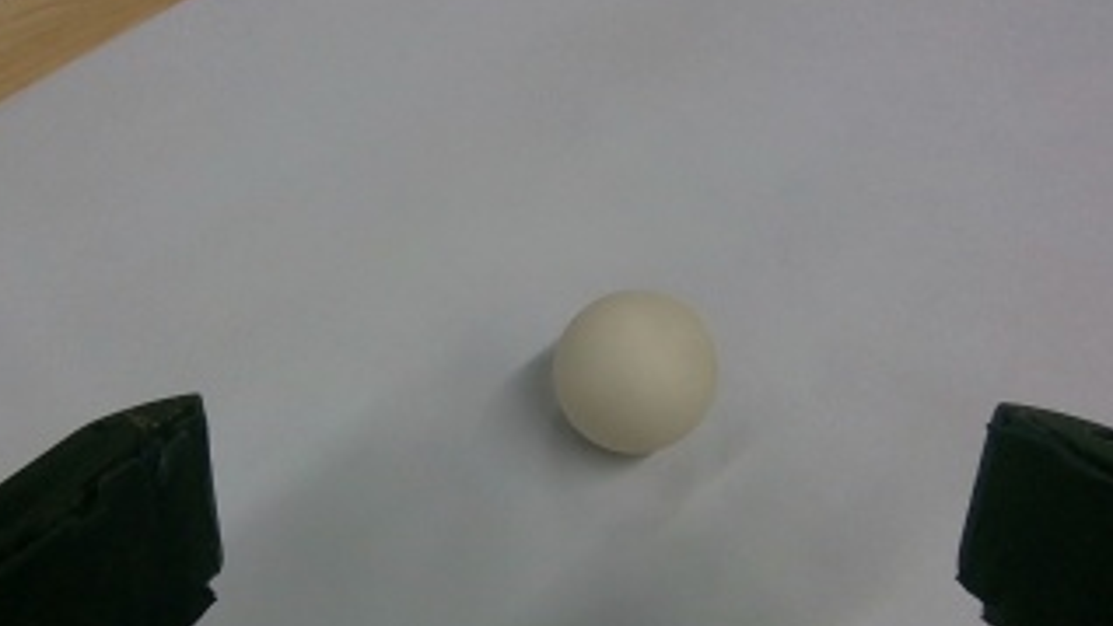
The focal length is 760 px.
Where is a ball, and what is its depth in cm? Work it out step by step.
Location: (635, 375)
Edges: (551, 374), (715, 374)
Size in pixels = 715 - 551 = 164 px
Actual size ≈ 3.9 cm
Distance from the camera = focal length × actual size / size in pixels = 760 × 3.9 / 164 = 18.1 cm
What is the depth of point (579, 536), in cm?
19.1
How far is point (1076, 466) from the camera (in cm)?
6.5
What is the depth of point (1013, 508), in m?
0.073
